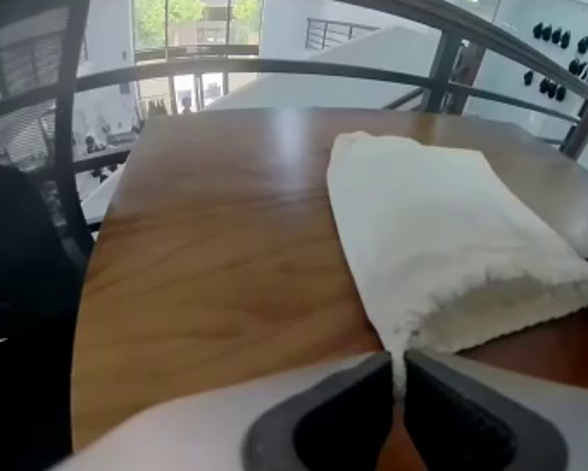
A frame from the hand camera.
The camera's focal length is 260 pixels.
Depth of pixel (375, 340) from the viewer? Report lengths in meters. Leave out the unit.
0.151
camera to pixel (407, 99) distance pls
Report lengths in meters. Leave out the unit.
2.297
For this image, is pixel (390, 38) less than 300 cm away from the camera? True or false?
True.
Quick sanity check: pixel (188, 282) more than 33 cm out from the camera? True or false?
False.
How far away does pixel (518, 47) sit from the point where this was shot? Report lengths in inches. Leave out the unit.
21.3
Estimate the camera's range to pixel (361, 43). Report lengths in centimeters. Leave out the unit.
194.4
